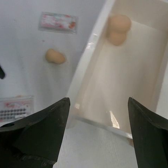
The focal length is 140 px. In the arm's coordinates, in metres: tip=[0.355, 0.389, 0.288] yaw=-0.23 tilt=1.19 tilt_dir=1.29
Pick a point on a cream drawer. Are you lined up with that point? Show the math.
Cream drawer: at (86, 73)
Spot straight below the gripper: (93, 112)
Error right in the picture ≈ -0.016 m
Error up in the picture ≈ 0.049 m
Picture right, in the arm's axes = (cos(yaw), sin(yaw)) = (cos(-0.23), sin(-0.23)) = (0.974, -0.228)
Picture up, in the arm's axes = (-sin(yaw), cos(yaw)) = (0.228, 0.974)
Move = error right * picture right + error up * picture up = -0.016 * (0.974, -0.228) + 0.049 * (0.228, 0.974) = (-0.004, 0.051) m
New position = tip + move = (0.355, 0.389) + (-0.004, 0.051) = (0.351, 0.440) m
Distance to move = sqrt((-0.004)^2 + 0.051^2) = 0.051 m
Lined up (within 0.02 m)? 0.051 >= 0.02, so no
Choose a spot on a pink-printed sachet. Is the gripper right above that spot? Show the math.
Pink-printed sachet: at (58, 21)
Spot straight below the gripper: (93, 112)
Error right in the picture ≈ -0.122 m
Error up in the picture ≈ 0.315 m
Picture right, in the arm's axes = (cos(yaw), sin(yaw)) = (cos(-0.23), sin(-0.23)) = (0.974, -0.228)
Picture up, in the arm's axes = (-sin(yaw), cos(yaw)) = (0.228, 0.974)
Move = error right * picture right + error up * picture up = -0.122 * (0.974, -0.228) + 0.315 * (0.228, 0.974) = (-0.047, 0.335) m
New position = tip + move = (0.355, 0.389) + (-0.047, 0.335) = (0.308, 0.724) m
Distance to move = sqrt((-0.047)^2 + 0.335^2) = 0.338 m
Lined up (within 0.02 m)? 0.338 >= 0.02, so no
